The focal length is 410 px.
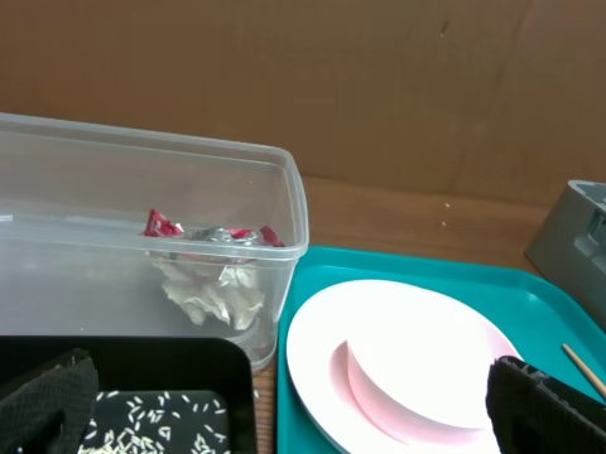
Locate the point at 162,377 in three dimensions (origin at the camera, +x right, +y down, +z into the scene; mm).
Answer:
(-91, 97, 261)

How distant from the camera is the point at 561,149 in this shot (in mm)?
629

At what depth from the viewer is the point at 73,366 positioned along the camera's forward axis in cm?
8.5

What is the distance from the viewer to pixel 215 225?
1.430ft

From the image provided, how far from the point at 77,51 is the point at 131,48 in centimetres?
7.2

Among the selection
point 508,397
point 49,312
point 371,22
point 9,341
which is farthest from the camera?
point 371,22

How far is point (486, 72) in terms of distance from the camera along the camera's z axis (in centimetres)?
56.4

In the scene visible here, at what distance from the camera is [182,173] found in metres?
0.400

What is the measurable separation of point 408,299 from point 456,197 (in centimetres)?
35.0

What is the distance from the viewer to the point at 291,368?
275mm

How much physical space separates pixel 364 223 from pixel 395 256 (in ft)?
0.332

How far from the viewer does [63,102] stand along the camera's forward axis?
562 millimetres

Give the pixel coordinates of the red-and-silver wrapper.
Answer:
(210, 232)

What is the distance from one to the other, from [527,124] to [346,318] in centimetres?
46.5

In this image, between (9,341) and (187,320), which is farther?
(187,320)

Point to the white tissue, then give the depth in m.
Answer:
[216, 290], 0.274 m

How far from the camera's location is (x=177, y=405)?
0.259 metres

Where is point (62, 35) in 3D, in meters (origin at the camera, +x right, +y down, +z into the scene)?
(-0.311, -0.247, 0.519)

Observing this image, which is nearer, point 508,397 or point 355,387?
point 508,397
